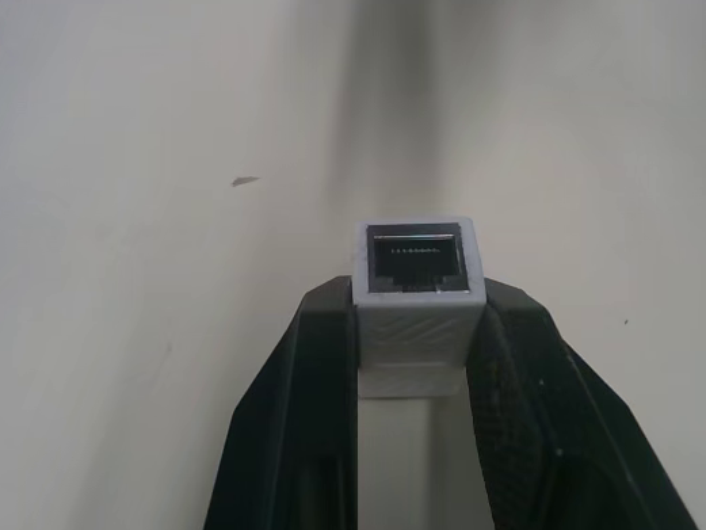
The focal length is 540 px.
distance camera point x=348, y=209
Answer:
5.2 inches
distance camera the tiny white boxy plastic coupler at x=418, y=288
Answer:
3.3 inches
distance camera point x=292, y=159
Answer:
5.5 inches
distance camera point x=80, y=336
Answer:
4.7 inches
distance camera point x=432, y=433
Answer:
4.0 inches
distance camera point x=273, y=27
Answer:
6.6 inches
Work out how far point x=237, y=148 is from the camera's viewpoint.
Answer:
5.6 inches
